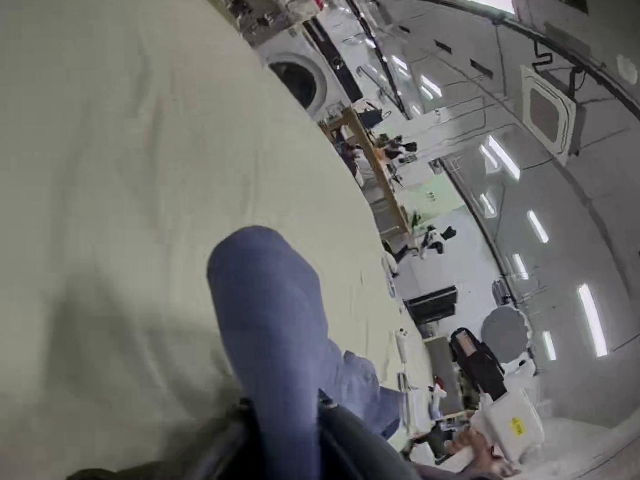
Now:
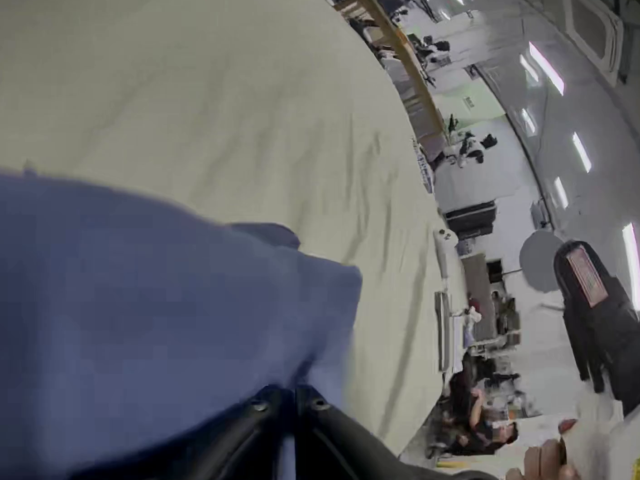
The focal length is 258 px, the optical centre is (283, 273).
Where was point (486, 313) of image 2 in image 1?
[451, 389]
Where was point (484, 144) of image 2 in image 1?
[444, 235]
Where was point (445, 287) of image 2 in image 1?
[404, 369]
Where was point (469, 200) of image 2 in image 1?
[430, 287]
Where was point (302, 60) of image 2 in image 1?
[327, 245]
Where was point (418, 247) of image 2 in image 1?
[382, 346]
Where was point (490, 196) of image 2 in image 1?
[451, 282]
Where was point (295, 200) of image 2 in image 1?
[332, 337]
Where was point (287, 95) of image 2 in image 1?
[326, 281]
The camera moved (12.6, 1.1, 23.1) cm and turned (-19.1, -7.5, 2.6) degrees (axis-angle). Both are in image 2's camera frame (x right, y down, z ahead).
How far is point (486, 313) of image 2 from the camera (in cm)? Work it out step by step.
Match in image 1: (451, 389)
Lens distortion: too large to triangulate
Depth ≈ 262.2 cm
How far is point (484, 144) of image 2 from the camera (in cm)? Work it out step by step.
Match in image 1: (444, 235)
Lens distortion: too large to triangulate
Depth ≈ 279.6 cm
